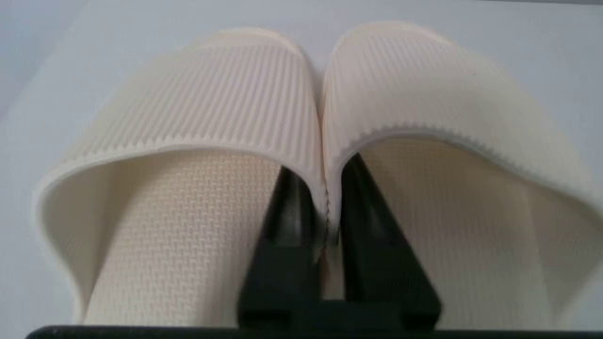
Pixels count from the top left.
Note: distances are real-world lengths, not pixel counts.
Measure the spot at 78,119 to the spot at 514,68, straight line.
Between the spot at 78,119 and the spot at 514,68, the distance is 12.1 in.
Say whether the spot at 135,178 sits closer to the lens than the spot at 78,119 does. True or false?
True.
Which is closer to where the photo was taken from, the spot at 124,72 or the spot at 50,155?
In this photo, of the spot at 124,72 and the spot at 50,155, the one closer to the camera is the spot at 50,155.
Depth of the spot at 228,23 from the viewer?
The range from the camera to the spot at 228,23 is 7.8 in.
